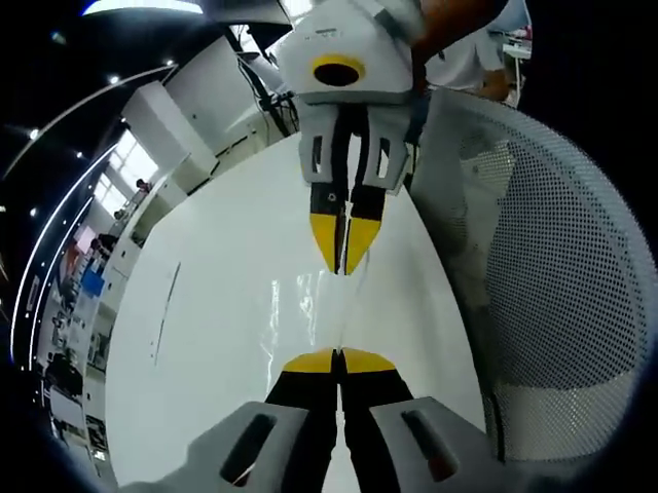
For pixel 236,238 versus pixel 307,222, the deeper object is pixel 236,238.
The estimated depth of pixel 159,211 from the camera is 2328mm.
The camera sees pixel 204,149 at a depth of 3581mm.
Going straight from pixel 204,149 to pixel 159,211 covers 1979mm.
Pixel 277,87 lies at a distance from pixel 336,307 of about 848mm.
